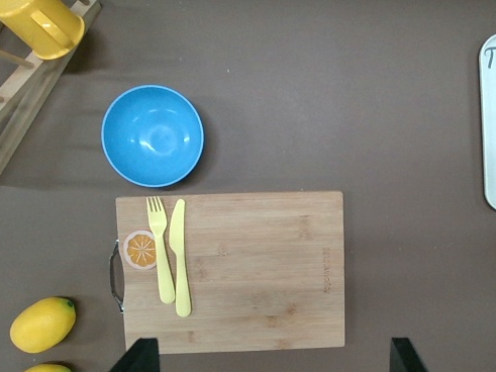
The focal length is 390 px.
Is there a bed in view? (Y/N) N
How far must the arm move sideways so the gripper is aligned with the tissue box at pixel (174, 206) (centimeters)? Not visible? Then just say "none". none
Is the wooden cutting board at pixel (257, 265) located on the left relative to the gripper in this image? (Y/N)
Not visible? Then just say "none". Y
